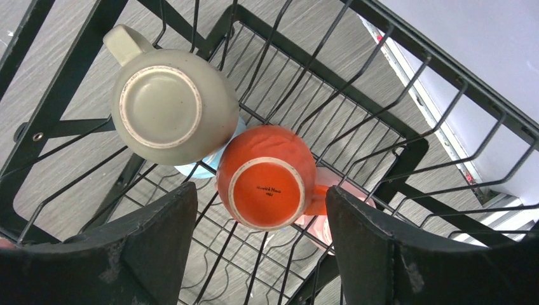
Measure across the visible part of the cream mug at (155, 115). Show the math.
Actual size ≈ 5.7 cm
Opposite edges: (139, 155), (183, 51)
Size in pixels = √((183 - 139)² + (155 - 51)²) = 113 px
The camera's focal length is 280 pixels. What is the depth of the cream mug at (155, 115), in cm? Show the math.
Distance = focal length · actual size / size in pixels = 280 · 5.7 / 113 = 14.1 cm
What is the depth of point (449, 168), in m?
0.39
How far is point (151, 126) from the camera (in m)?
0.13
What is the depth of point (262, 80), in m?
0.35
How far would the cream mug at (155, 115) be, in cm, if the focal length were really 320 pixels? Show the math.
Distance = focal length · actual size / size in pixels = 320 · 5.7 / 113 = 16.1 cm
